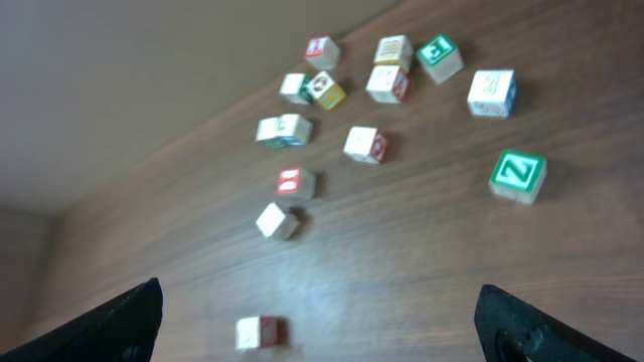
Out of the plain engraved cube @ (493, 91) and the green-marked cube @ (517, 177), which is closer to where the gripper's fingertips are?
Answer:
The green-marked cube
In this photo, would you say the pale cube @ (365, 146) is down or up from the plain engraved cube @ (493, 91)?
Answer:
Down
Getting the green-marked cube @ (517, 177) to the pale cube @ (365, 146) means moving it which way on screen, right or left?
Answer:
Left
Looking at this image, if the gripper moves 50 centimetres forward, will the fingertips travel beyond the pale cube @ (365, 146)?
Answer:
Yes
